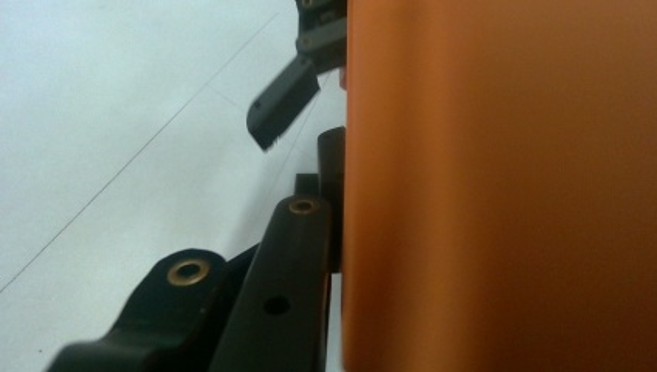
Which is nearer to us in this shot, the spot at pixel (99, 301) or the spot at pixel (19, 27)?
[a] the spot at pixel (19, 27) [b] the spot at pixel (99, 301)
-> b
Please tell me the depth of the spot at pixel (335, 17) as seen from the camera.
[a] 15.4 cm [b] 30.4 cm
-> a
What's the camera's distance to the spot at pixel (302, 227)?
[a] 7.8 cm [b] 1.7 cm [c] 4.7 cm [d] 2.8 cm
-> a
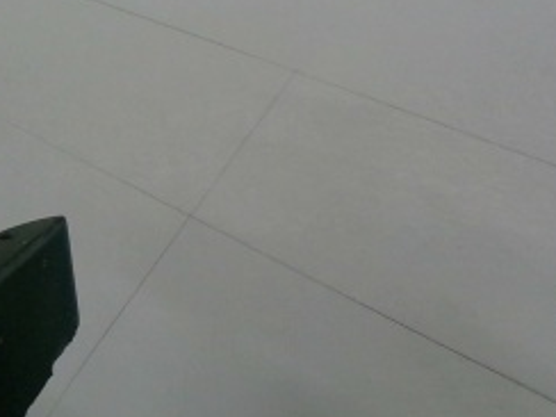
Which is nearer to us in this shot, the spot at pixel (105, 17) or the spot at pixel (525, 288)?
[a] the spot at pixel (105, 17) [b] the spot at pixel (525, 288)
-> b
Please tell me the depth of the spot at pixel (103, 354) as seen from the camera.
[a] 71.8 cm [b] 19.0 cm [c] 36.9 cm [d] 9.8 cm
-> b
What's the camera's distance to the spot at pixel (454, 276)?
[a] 28.6 cm [b] 12.8 cm [c] 19.1 cm
-> c
